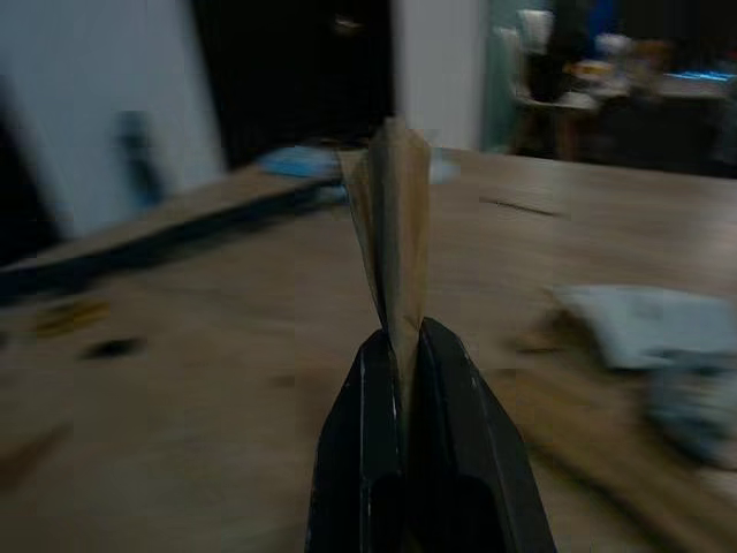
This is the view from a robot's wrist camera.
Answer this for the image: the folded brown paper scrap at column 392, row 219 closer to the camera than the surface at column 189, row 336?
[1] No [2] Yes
2

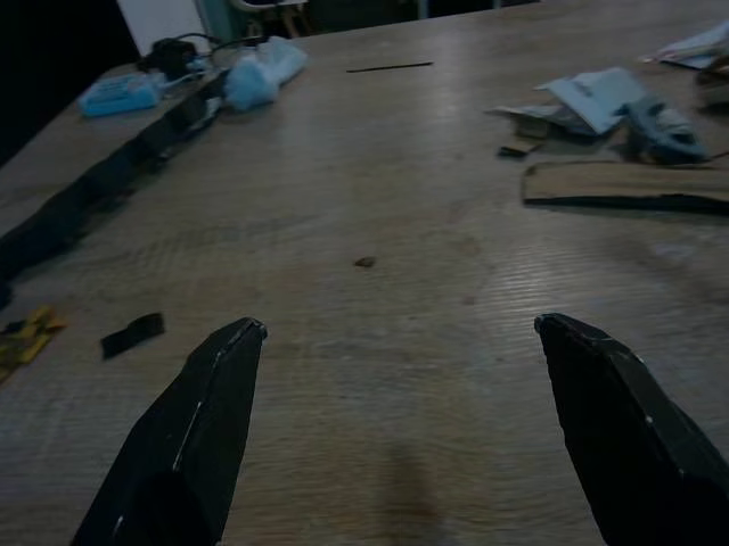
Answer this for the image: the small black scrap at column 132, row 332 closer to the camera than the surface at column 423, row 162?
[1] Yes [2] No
1

